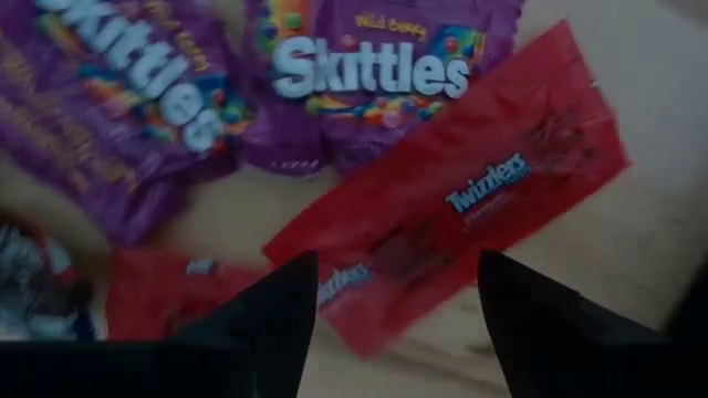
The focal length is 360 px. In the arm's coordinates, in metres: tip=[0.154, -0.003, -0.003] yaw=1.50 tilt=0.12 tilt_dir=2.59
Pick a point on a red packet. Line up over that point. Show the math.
Red packet: pixel (465, 210)
Going straight down, the gripper lands at: (390, 257)
Offset right in the image: about 0.022 m
Offset up in the image: about 0.016 m
Image right, in the arm's axes = (cos(yaw), sin(yaw)) = (cos(1.50), sin(1.50)) = (0.071, 0.997)
Image up, in the arm's axes = (-sin(yaw), cos(yaw)) = (-0.997, 0.071)
Move = offset right * image right + offset up * image up = 0.022 * (0.071, 0.997) + 0.016 * (-0.997, 0.071) = (-0.014, 0.023) m
New position = tip + move = (0.154, -0.003) + (-0.014, 0.023) = (0.140, 0.020) m
Length of the move = sqrt((-0.014)^2 + 0.023^2) = 0.027 m
Already lined up (within 0.02 m)? 0.027 >= 0.02, so no
